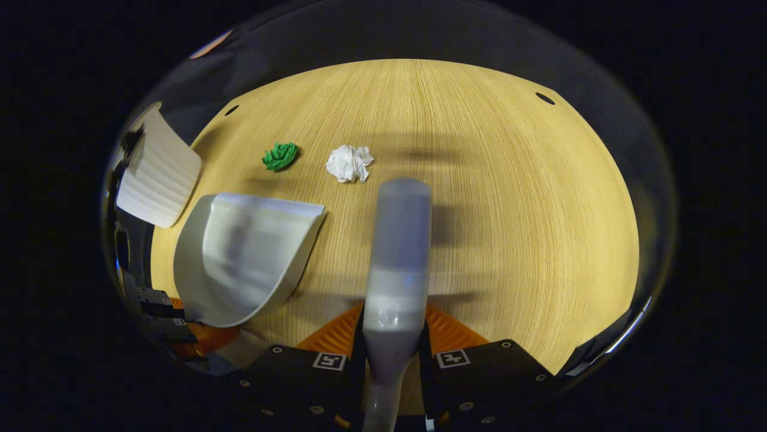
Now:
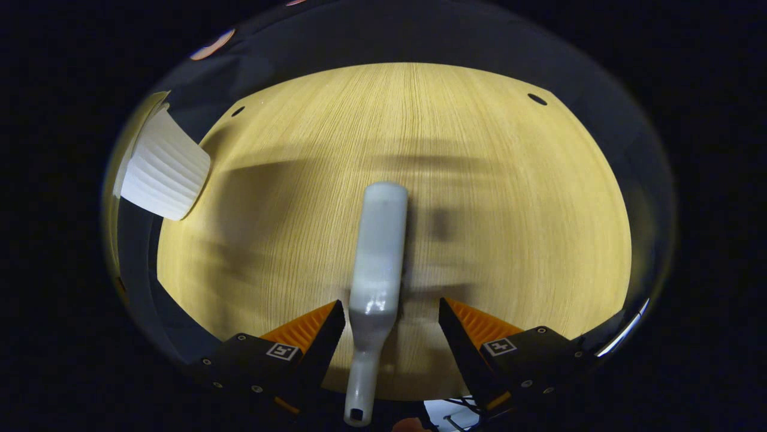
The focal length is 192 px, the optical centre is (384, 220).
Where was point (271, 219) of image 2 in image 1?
moved
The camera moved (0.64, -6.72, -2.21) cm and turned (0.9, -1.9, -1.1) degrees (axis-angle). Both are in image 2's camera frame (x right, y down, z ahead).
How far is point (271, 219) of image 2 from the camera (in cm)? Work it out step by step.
In image 1: it moved, so can't triangulate
Depth ≈ 19.4 cm
